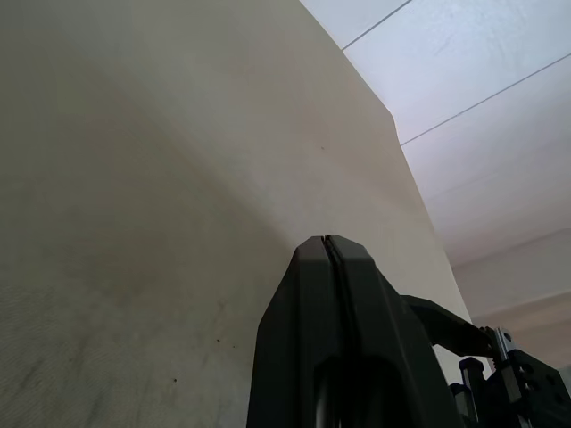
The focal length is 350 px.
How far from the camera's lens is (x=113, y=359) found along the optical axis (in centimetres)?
11.8

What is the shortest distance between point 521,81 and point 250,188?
2.824 feet

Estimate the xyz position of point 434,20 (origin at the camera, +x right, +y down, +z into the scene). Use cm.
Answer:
(28.0, -36.7, 65.1)

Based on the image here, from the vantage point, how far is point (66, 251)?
0.12m

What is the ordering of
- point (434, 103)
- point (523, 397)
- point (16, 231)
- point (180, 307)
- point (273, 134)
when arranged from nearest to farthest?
point (16, 231) → point (180, 307) → point (523, 397) → point (273, 134) → point (434, 103)

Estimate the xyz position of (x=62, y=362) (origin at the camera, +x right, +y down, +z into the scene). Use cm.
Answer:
(-6.8, 4.5, 10.5)

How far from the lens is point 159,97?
19.3 centimetres

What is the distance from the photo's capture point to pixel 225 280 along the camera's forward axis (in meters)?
0.18

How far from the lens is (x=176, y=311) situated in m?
0.14

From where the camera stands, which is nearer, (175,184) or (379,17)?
(175,184)

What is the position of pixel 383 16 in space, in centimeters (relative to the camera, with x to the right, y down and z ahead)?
(17.5, -35.8, 62.5)

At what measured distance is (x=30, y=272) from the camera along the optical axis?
0.355 feet

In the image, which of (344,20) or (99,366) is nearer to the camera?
(99,366)

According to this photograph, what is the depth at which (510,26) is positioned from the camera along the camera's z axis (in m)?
0.69

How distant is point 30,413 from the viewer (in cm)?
9.5

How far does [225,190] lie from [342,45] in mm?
573

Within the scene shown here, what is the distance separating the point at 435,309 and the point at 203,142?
0.576 ft

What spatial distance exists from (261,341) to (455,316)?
0.20 meters

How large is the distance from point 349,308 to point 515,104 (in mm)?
1010

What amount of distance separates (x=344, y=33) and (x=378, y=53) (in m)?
0.09

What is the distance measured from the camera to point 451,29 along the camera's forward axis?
2.219ft

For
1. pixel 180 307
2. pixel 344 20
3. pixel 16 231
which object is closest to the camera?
pixel 16 231

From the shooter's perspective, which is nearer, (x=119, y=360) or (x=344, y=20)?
(x=119, y=360)
